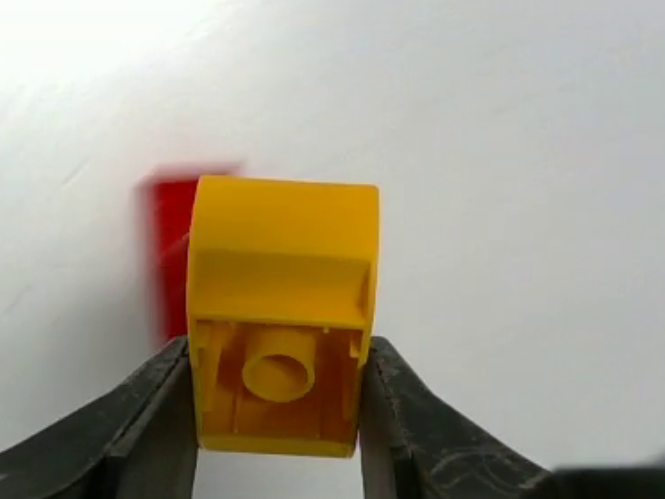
camera depth of the spot at pixel <111, 401>: 10.2 cm
estimated 3D distance, the spot at pixel <446, 253> to the spot at pixel <111, 401>: 22.7 cm
foreground pick, the spot at pixel <58, 490> vs the spot at pixel <308, 351>: the spot at pixel <58, 490>
less depth (the spot at pixel <446, 253> vs the spot at pixel <93, 108>): the spot at pixel <93, 108>
